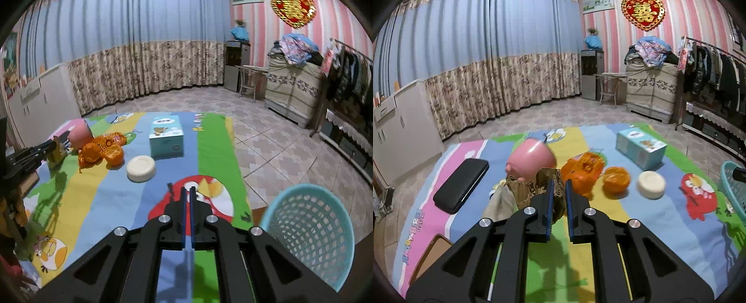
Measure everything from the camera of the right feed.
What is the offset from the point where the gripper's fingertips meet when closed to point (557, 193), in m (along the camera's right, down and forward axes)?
(-0.002, 0.003, -0.014)

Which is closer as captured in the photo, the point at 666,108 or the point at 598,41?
the point at 666,108

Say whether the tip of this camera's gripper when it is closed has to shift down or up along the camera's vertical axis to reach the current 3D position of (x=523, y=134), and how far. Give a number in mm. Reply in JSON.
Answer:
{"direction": "up", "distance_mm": 77}

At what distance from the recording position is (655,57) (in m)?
1.26

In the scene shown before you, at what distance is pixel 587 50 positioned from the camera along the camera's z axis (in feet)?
7.41

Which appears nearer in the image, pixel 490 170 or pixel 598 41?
pixel 490 170

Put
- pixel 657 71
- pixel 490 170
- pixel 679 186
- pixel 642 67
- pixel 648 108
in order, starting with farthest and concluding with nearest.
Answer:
pixel 648 108 > pixel 642 67 > pixel 657 71 > pixel 490 170 > pixel 679 186

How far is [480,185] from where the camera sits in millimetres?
255

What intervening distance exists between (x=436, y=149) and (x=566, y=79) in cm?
248.7

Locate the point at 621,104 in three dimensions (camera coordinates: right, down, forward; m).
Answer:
(1.125, -0.796, 2.354)

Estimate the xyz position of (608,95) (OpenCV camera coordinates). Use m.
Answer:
(0.898, -0.962, 2.420)

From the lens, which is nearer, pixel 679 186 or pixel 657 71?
pixel 679 186

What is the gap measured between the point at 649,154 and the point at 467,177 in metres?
0.38

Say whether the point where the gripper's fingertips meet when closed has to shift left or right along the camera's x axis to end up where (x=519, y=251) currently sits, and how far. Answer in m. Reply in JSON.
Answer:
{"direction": "left", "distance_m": 0.016}

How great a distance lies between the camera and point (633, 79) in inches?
68.47

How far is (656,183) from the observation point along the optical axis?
21.1cm

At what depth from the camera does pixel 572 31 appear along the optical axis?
7.150 feet

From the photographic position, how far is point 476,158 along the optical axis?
31.4 cm

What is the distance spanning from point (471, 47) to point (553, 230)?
227.7cm

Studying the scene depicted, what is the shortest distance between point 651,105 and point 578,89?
161.5 centimetres

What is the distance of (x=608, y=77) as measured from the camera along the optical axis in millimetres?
2268

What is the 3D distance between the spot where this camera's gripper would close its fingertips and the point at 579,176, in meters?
0.08

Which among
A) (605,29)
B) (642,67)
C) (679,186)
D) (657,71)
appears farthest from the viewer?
(605,29)

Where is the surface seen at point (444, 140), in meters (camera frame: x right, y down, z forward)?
(-1.687, -0.112, 1.619)

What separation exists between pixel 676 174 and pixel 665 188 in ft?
0.21

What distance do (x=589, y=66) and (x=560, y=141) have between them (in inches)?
103.13

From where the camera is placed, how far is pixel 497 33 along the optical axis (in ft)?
4.88
